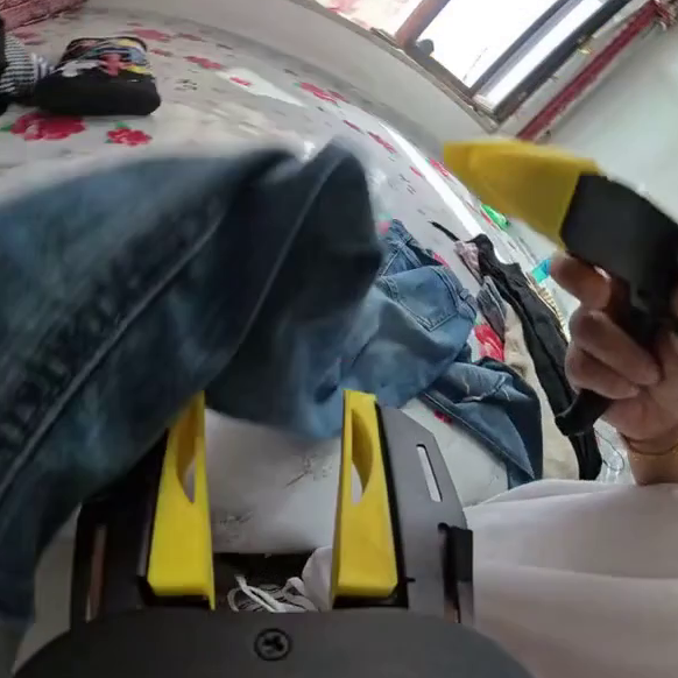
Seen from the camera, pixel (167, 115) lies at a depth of 60.5 cm.
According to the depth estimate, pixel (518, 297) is 99.2 cm from the camera.
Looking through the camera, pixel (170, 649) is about 3.2 cm away.
